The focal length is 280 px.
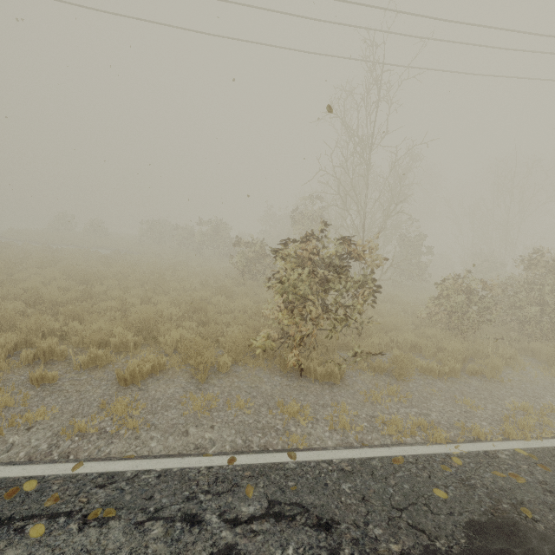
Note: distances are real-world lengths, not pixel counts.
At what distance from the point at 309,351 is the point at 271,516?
163 inches

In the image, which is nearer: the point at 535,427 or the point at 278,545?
the point at 278,545

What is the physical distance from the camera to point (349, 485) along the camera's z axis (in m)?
3.27

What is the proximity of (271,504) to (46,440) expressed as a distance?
10.1 feet

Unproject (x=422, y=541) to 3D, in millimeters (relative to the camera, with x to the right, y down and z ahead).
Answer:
(1413, 2568, 2699)

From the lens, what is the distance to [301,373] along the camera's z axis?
5590 millimetres

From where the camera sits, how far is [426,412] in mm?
5184

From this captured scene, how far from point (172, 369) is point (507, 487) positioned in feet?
18.3

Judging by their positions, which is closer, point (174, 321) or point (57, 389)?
point (57, 389)

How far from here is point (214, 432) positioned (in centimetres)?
412

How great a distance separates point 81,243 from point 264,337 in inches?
1067

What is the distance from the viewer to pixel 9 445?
11.6 feet

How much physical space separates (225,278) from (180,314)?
691 cm

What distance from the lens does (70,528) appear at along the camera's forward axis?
2523mm

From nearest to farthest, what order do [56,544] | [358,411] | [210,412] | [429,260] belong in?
1. [56,544]
2. [210,412]
3. [358,411]
4. [429,260]

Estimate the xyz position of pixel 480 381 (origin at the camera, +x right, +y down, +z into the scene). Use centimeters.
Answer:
(488, 249, 666)

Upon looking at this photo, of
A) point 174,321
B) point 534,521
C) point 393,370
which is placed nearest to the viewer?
point 534,521

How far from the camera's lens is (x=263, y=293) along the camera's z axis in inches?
493

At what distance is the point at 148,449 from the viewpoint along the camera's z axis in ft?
12.0

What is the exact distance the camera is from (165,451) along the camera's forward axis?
144 inches

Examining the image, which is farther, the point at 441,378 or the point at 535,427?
the point at 441,378

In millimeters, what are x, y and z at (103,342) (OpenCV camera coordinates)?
(-4068, 1532, 6492)
